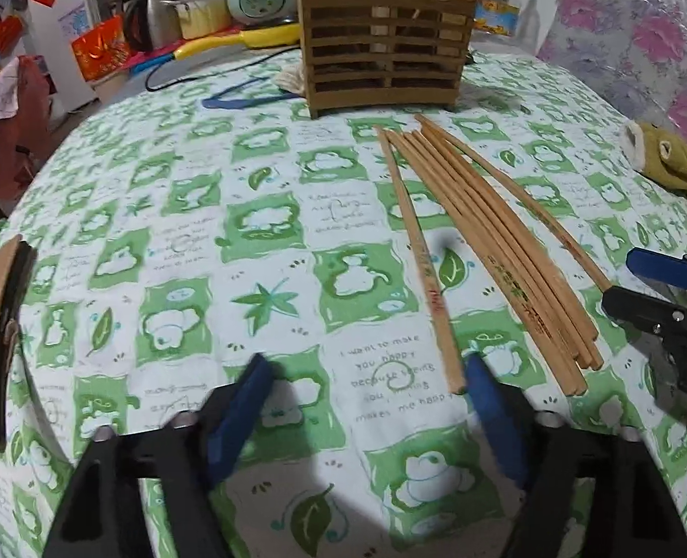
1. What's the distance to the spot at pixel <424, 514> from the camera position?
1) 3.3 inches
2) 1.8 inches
1
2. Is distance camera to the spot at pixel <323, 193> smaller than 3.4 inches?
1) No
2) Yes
1
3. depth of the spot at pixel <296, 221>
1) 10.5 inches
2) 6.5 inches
2
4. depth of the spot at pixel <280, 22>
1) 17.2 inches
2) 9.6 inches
1
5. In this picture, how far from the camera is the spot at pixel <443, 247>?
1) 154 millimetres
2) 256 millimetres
1
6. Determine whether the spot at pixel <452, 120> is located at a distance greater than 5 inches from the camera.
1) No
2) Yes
2
